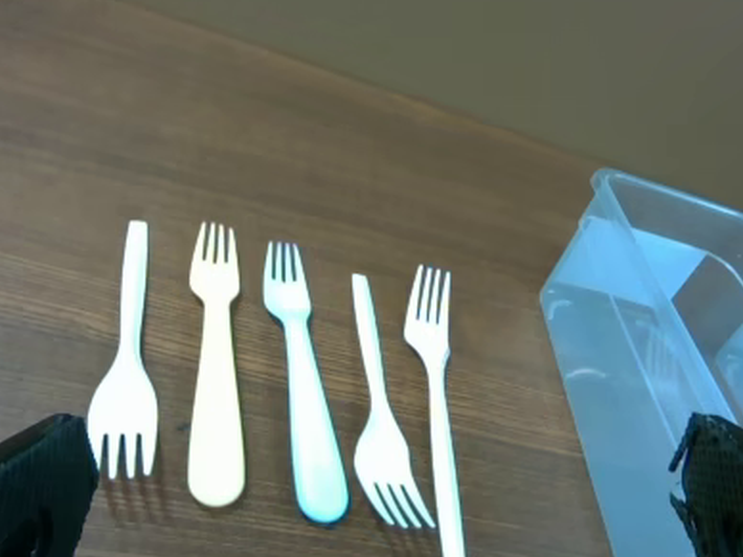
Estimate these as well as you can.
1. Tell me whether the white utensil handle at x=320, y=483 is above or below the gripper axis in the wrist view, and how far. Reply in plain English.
Looking through the wrist camera, the vertical separation between the gripper's forward line and the white utensil handle at x=320, y=483 is 13.9cm down.
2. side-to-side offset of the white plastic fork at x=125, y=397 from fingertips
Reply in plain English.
To be in line with the white plastic fork at x=125, y=397, the fingertips should slide 11.1cm left.
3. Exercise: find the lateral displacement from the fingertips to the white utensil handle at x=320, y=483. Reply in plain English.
The lateral offset of the white utensil handle at x=320, y=483 from the gripper fingertips is 3.0cm left.
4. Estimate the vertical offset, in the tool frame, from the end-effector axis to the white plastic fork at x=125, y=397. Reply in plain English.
In the gripper's frame, the vertical correction needed to align with the white plastic fork at x=125, y=397 is 10.6cm down.
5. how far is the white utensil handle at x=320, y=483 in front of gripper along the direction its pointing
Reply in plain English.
Along the gripper's pointing direction, the white utensil handle at x=320, y=483 lies ahead of the fingertips by 11.5cm.
